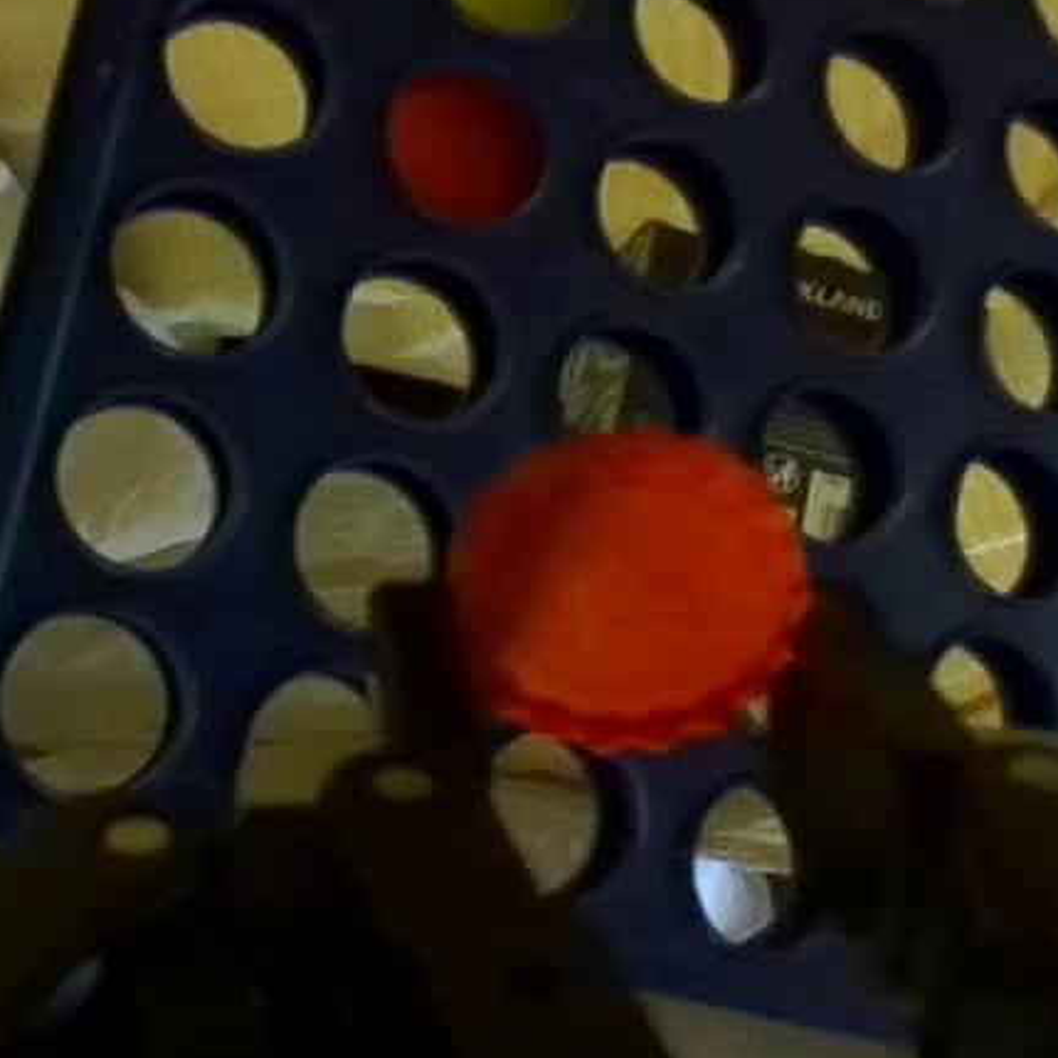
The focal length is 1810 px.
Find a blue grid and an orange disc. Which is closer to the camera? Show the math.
Blue grid: at (773, 159), depth: about 26.5 cm
Orange disc: at (627, 583), depth: about 15.9 cm
Depths: 15.9 < 26.5
Answer: orange disc
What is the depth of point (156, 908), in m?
0.111
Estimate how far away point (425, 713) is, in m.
0.137
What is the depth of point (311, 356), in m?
0.242
